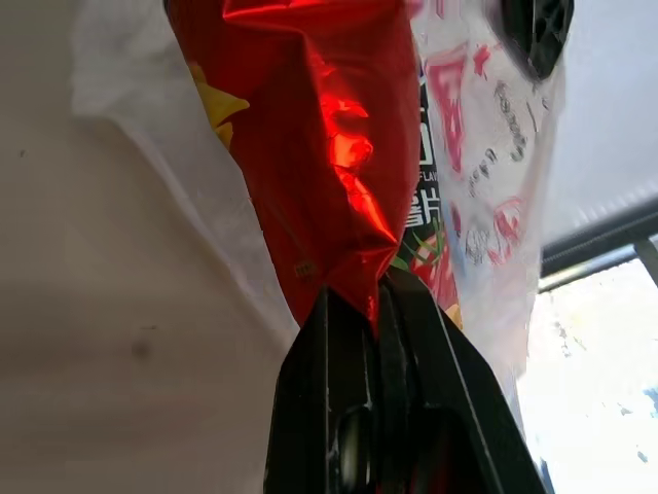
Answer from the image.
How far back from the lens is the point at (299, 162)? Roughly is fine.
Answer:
approximately 8 centimeters
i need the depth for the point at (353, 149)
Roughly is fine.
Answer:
approximately 8 centimeters
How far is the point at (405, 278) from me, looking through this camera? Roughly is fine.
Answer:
approximately 8 centimeters
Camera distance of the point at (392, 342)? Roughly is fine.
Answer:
approximately 7 centimeters
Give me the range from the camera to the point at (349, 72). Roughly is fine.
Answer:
approximately 8 centimeters
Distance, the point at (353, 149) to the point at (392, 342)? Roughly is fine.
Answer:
approximately 4 centimeters
